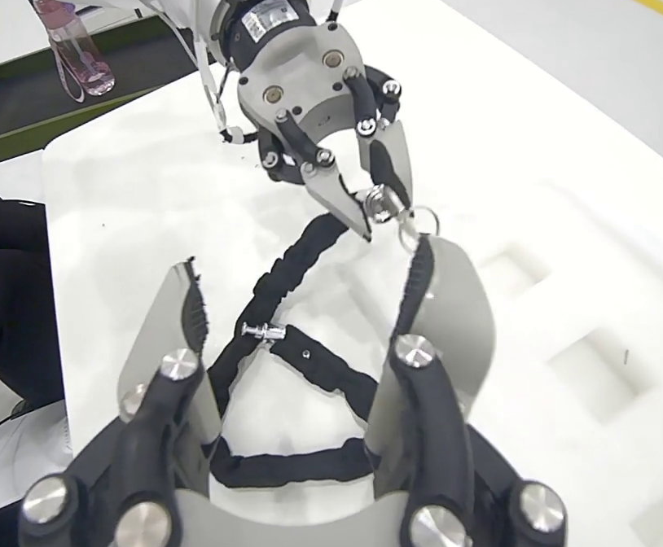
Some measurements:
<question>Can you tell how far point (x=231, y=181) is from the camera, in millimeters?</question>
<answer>424</answer>
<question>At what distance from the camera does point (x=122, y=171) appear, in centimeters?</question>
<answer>45.4</answer>
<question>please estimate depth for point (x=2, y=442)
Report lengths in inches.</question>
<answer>20.7</answer>
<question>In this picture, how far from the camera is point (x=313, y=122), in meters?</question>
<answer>0.223</answer>
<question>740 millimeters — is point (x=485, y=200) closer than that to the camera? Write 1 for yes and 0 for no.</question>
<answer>1</answer>
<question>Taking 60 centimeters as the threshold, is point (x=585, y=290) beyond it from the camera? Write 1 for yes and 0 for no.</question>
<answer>0</answer>
